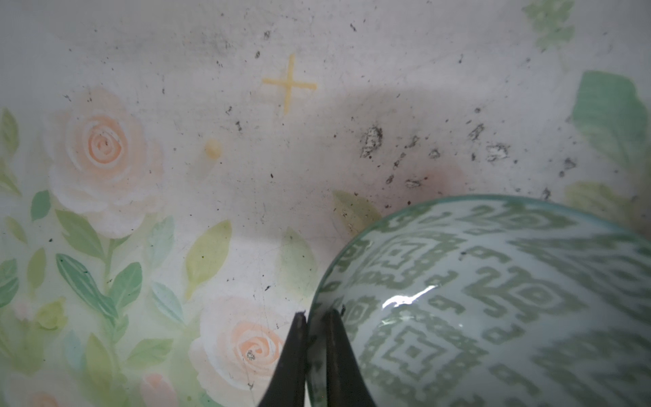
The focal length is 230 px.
whether pixel (356, 103) is farther from the viewer than pixel (140, 197)
Return a boolean. -> false
which is deeper pixel (107, 148) or pixel (318, 307) -> Between pixel (107, 148) and pixel (318, 307), the more distant from the lens is pixel (107, 148).
Kindly provide the distance between pixel (356, 103) and pixel (72, 274). Use centimeters. A rough figure will do. -> Going straight from pixel (356, 103) to pixel (72, 274) covers 25 cm.
Tell me the distance from the viewpoint to pixel (72, 274). Use centimeters. A rough figure will do. -> Relative to the camera, pixel (72, 274) sits at a depth of 18 cm.
Give me the depth of pixel (333, 208). Use centimeters. A rough figure will do. -> Pixel (333, 208) appears at a camera distance of 15 cm.
does the camera sit more than 30 cm from pixel (303, 106)
Return a boolean. -> false
